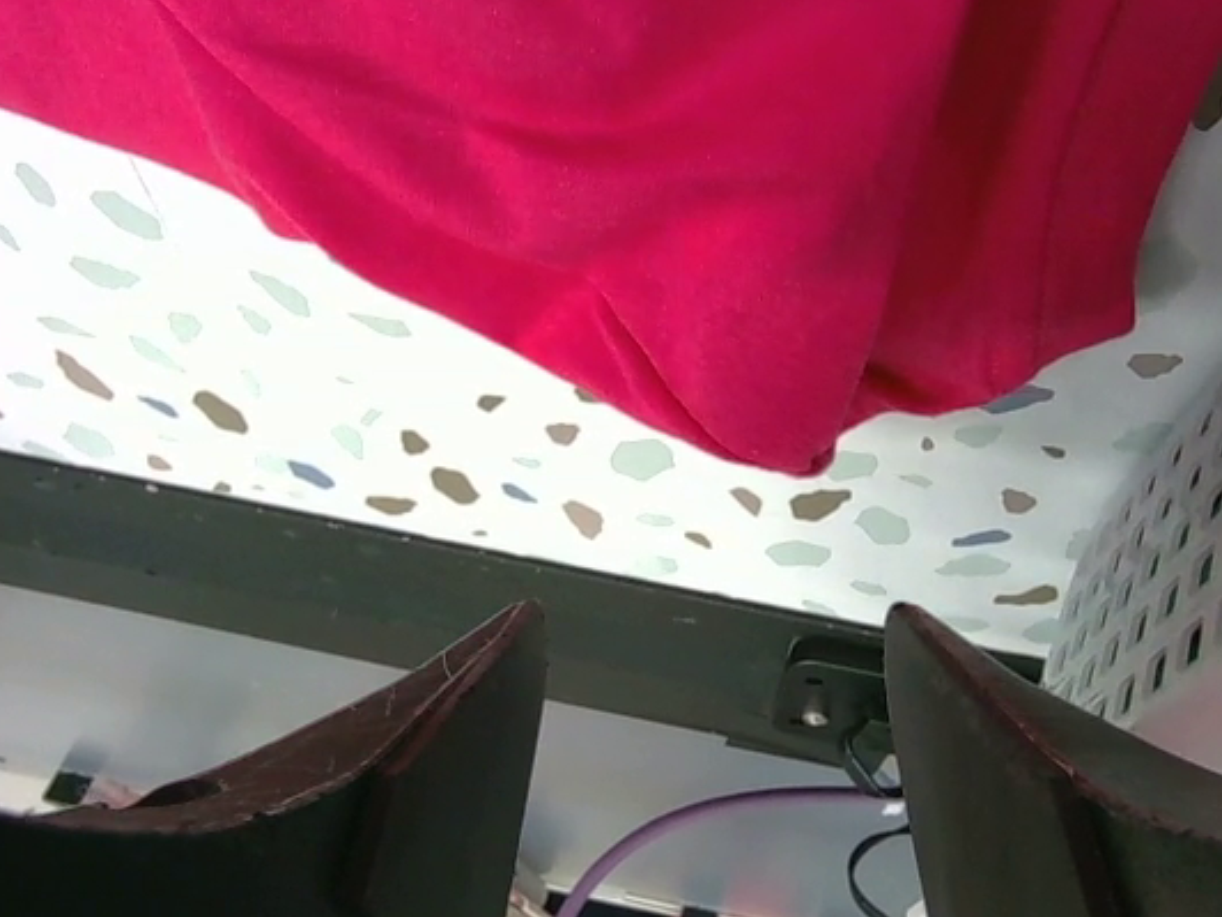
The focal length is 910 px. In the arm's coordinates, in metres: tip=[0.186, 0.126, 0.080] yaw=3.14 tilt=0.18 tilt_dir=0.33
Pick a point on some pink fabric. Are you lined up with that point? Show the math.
Pink fabric: pixel (782, 194)
Spot straight below the gripper: (753, 421)
Gap right in the picture ≈ 0.002 m
Gap up in the picture ≈ 0.042 m
Picture right, in the arm's axes = (cos(yaw), sin(yaw)) = (cos(3.14), sin(3.14)) = (-1.000, 0.002)
Picture up, in the arm's axes = (-sin(yaw), cos(yaw)) = (-0.002, -1.000)
Move = gap right × picture right + gap up × picture up = 0.002 × (-1.000, 0.002) + 0.042 × (-0.002, -1.000) = (-0.002, -0.042) m
Goal = tip + move = (0.186, 0.126) + (-0.002, -0.042) = (0.184, 0.084) m
Distance to move = √((-0.002)² + (-0.042)²) = 0.042 m
Lined up (within 0.02 m)? 0.042 ≥ 0.02, so no
